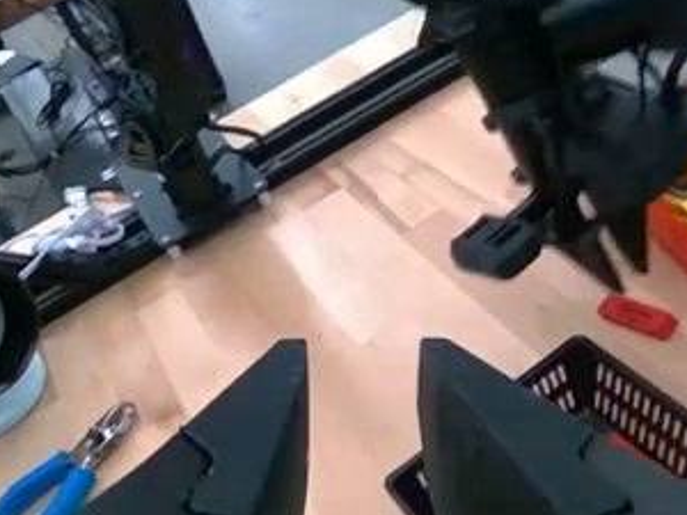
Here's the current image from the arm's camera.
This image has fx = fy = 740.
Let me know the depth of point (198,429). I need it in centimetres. 7.6 centimetres
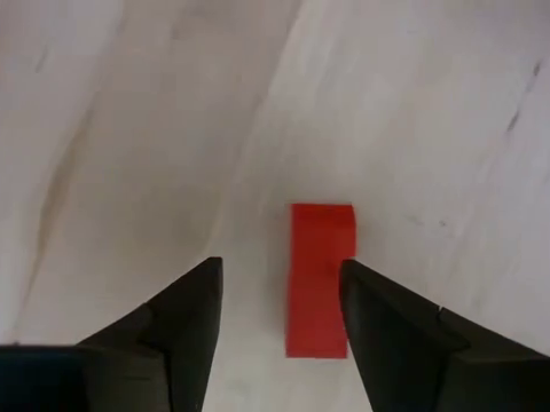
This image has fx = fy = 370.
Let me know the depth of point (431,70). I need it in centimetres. 12.0 centimetres
